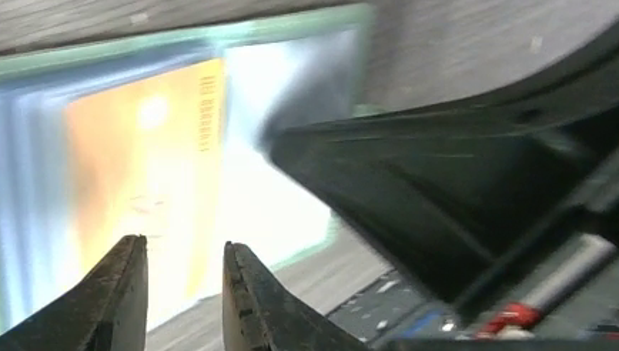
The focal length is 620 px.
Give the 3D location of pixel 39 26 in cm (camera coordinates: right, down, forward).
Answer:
(-6.8, -3.8, 14.5)

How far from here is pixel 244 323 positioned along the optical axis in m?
0.091

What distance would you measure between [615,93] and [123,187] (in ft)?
0.441

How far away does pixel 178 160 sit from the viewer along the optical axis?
0.180m

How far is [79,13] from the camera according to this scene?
15.2 centimetres

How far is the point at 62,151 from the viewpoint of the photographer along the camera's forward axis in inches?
5.81

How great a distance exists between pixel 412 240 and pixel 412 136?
37 millimetres

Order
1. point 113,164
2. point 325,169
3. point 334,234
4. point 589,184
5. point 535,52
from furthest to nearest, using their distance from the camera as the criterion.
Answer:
point 535,52 > point 334,234 > point 325,169 > point 589,184 > point 113,164

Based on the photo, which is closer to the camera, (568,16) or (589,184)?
(589,184)

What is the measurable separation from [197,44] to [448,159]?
85 millimetres

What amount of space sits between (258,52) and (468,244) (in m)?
0.091

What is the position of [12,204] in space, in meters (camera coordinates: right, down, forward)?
(-0.076, 0.008, 0.147)

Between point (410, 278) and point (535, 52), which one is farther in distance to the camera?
point (535, 52)

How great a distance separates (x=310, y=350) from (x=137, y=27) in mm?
119

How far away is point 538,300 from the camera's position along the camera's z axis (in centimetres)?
19.4

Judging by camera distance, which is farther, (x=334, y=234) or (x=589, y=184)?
(x=334, y=234)

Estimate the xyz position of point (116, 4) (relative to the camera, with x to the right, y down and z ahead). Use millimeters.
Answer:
(-52, -46, 160)

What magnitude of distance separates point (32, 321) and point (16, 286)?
8.8 centimetres

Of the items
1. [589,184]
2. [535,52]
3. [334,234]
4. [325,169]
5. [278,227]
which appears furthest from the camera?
[535,52]

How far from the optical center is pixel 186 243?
7.83 inches

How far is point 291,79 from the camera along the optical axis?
220mm

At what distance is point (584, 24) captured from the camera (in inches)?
15.41

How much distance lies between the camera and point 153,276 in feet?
0.634
